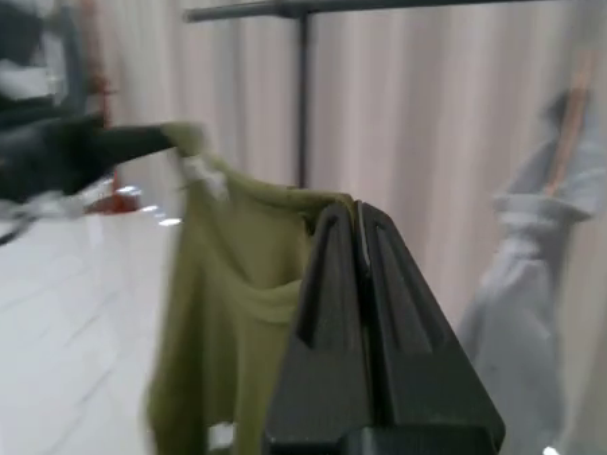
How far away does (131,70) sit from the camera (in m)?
2.57

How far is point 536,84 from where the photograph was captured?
1.04 metres

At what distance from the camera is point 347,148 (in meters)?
1.60

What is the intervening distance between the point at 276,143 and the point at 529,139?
103.4cm

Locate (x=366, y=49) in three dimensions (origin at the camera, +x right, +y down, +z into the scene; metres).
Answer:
(0.204, -0.581, 1.417)

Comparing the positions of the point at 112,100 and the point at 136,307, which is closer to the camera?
the point at 136,307

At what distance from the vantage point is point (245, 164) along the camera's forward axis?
2028 mm

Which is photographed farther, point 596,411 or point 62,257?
point 62,257

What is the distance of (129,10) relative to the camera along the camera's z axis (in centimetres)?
237.0

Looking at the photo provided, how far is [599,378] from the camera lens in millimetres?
1091

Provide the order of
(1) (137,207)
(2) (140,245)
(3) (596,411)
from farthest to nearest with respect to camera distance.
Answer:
(1) (137,207), (2) (140,245), (3) (596,411)

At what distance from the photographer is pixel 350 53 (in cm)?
145.3

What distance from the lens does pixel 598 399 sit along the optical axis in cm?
110.8

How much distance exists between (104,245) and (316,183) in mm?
1463

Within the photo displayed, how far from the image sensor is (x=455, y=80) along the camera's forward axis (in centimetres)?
120.8

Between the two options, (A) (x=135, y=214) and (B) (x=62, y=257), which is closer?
(B) (x=62, y=257)

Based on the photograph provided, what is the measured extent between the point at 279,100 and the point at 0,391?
1.42 meters

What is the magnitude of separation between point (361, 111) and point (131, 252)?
5.154ft

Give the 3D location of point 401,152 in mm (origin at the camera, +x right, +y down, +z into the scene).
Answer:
(309, -238, 1380)

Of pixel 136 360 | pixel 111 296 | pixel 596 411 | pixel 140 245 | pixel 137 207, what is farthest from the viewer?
pixel 137 207

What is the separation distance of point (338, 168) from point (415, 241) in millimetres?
415

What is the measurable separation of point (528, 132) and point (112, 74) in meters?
2.55

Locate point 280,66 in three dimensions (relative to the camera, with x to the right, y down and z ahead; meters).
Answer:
(-0.091, -0.629, 1.712)
